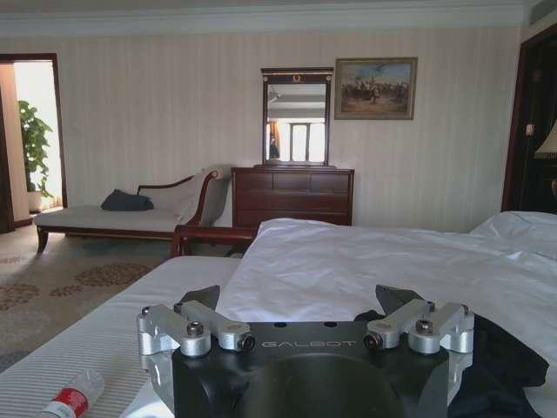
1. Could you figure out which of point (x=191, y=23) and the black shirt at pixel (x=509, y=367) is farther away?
My answer is point (x=191, y=23).
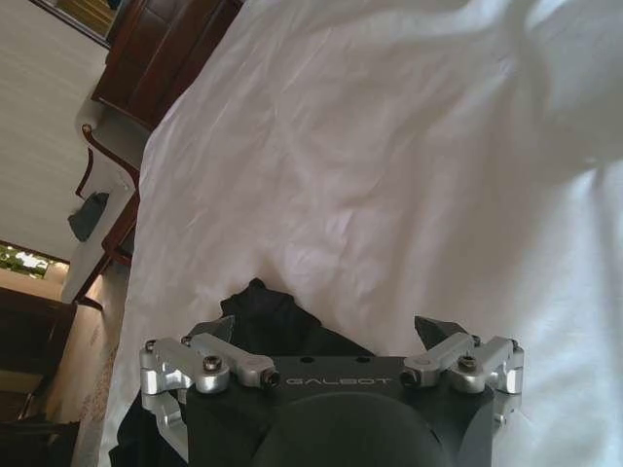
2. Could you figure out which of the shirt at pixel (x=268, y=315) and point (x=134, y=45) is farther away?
My answer is point (x=134, y=45).
